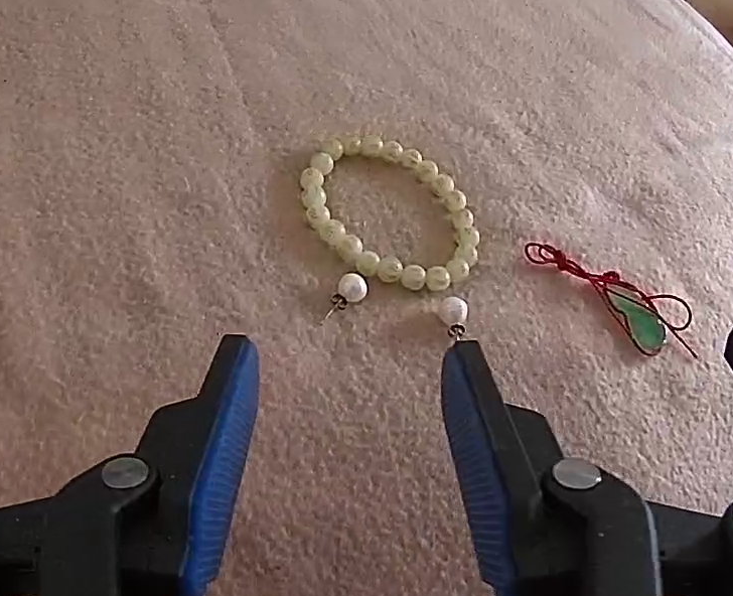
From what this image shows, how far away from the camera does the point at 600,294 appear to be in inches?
8.31

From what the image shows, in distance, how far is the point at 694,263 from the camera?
9.40 inches

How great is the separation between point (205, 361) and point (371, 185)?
86 millimetres

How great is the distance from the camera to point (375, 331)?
0.18 meters

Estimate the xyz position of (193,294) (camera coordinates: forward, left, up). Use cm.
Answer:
(16.7, 4.7, 0.0)

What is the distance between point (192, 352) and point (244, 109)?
0.315ft

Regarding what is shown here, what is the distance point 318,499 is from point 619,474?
0.09m

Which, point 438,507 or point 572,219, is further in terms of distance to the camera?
point 572,219

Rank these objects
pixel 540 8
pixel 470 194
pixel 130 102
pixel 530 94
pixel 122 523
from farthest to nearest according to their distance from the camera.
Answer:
pixel 540 8 > pixel 530 94 > pixel 470 194 > pixel 130 102 > pixel 122 523

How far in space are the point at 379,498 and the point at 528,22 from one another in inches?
10.59

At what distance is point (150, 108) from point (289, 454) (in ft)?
0.41

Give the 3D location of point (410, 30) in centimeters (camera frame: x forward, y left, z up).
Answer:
(26.8, -2.1, 12.3)

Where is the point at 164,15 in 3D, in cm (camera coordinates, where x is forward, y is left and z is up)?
(22.6, 8.3, 11.4)

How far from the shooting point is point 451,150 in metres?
0.23

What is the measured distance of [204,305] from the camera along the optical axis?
0.17m

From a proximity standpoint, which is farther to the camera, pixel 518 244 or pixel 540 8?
pixel 540 8

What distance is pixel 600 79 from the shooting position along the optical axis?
0.971 feet

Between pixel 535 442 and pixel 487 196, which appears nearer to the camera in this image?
pixel 535 442

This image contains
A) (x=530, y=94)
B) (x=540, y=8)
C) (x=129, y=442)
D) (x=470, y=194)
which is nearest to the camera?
(x=129, y=442)

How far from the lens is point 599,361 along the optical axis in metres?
0.20

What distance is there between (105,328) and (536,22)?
27.9 centimetres

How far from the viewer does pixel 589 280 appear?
21.0 cm

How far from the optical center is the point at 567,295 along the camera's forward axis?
20.8 cm
